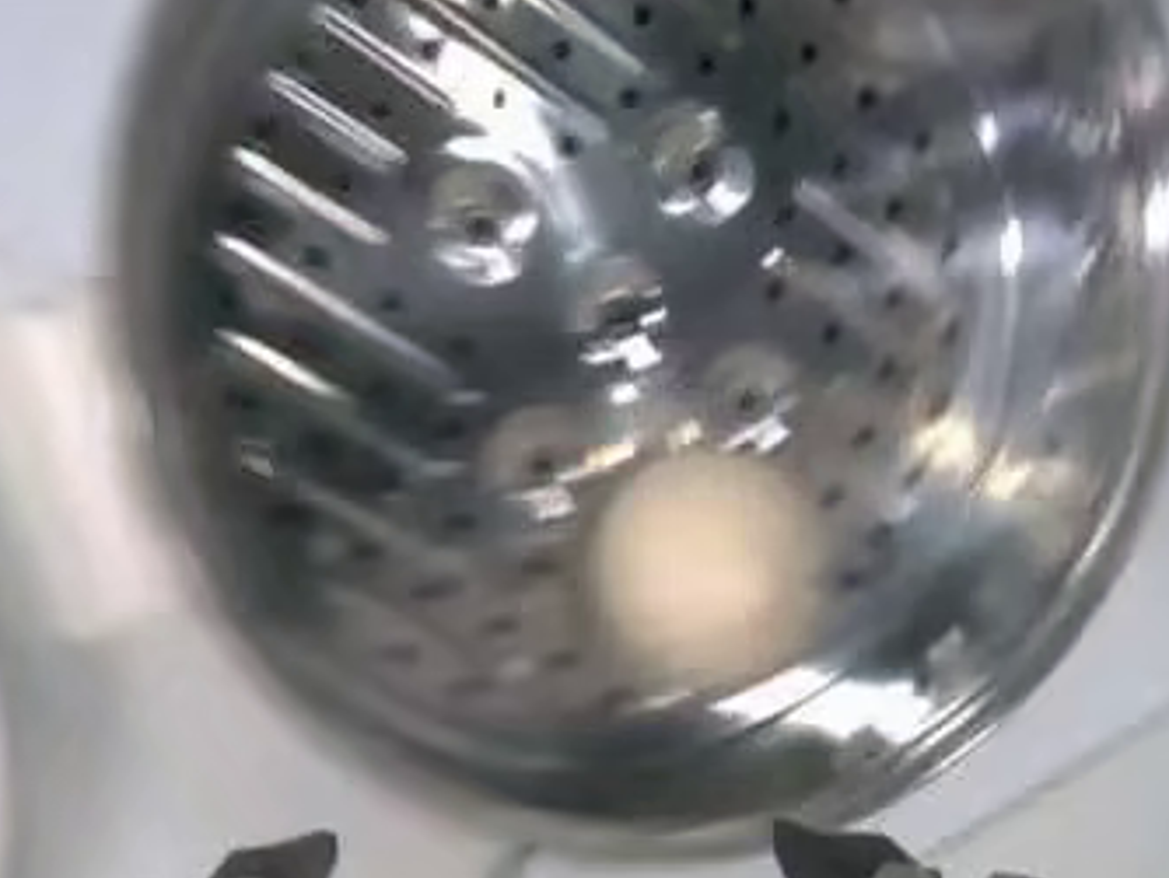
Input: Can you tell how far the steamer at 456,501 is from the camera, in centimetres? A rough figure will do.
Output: 36 cm
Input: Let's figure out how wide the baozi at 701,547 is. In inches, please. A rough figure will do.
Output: 3 in
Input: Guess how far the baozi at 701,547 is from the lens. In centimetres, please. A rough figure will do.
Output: 35 cm
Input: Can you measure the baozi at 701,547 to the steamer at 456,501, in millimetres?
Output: 76 mm
